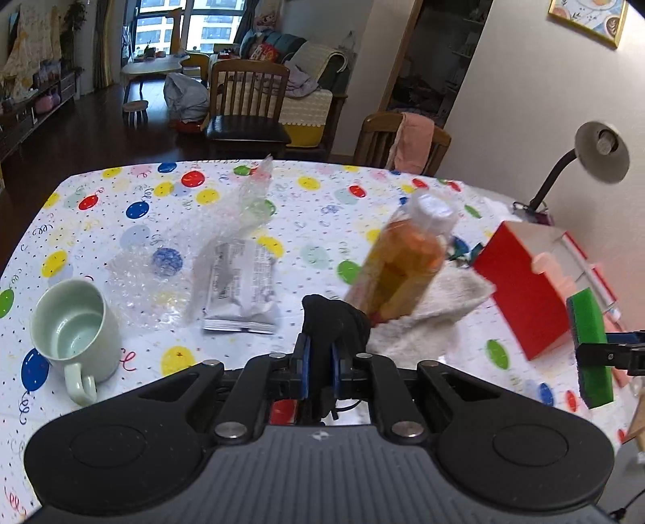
Q: For this photo, is the mug seen at (75, 328) or the patterned cloth seen at (330, 210) closer to the camera?
A: The mug
Q: Hey, how wide's the white packet seen at (240, 301)?
A: 0.069 m
Q: Quick one: the fluffy cloth seen at (424, 335) or the orange bottle seen at (406, 255), which is farther out from the camera?
A: The fluffy cloth
Q: distance camera the white packet seen at (240, 301)
A: 0.298 m
